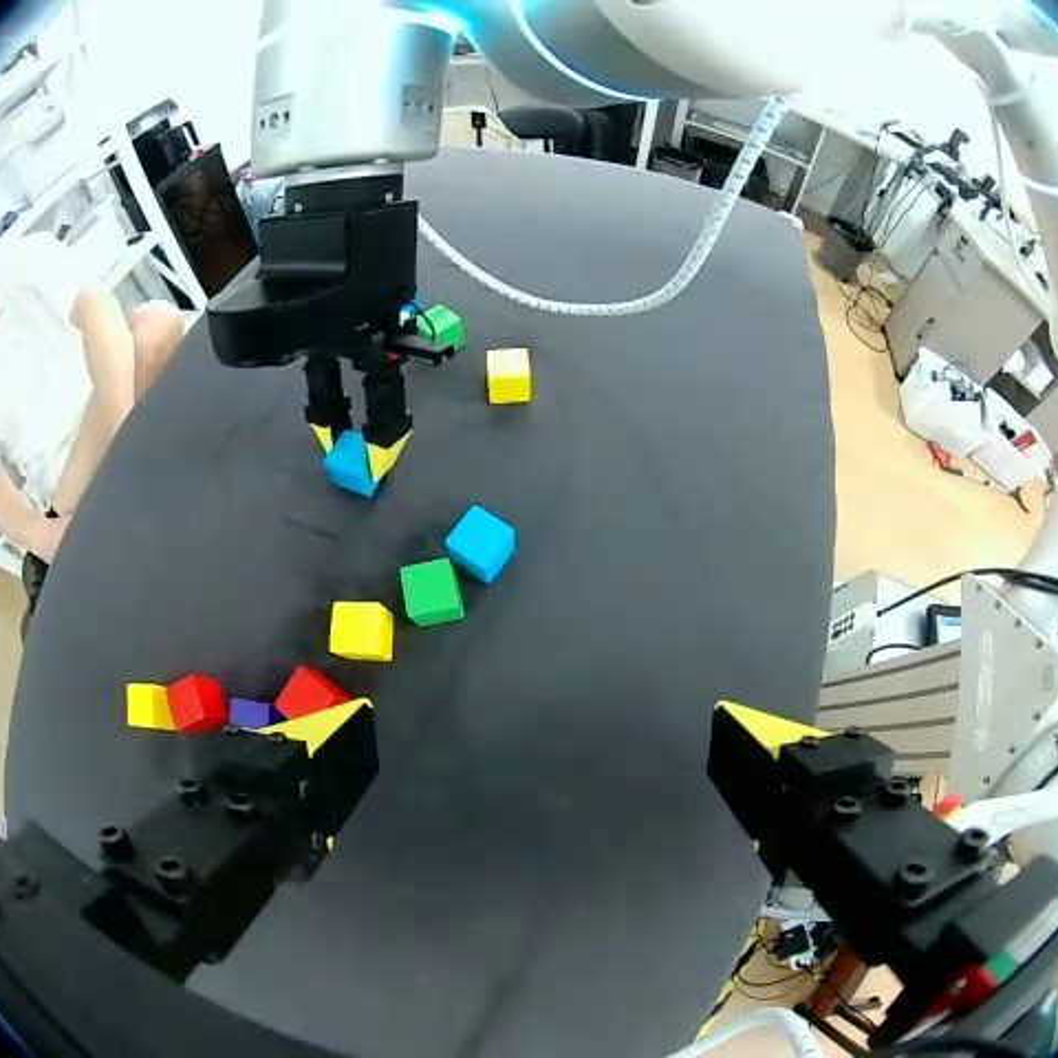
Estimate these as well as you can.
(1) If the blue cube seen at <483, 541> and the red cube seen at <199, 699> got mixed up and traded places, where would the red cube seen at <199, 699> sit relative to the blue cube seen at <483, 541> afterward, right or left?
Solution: right
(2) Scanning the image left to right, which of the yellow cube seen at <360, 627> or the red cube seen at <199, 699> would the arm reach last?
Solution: the yellow cube
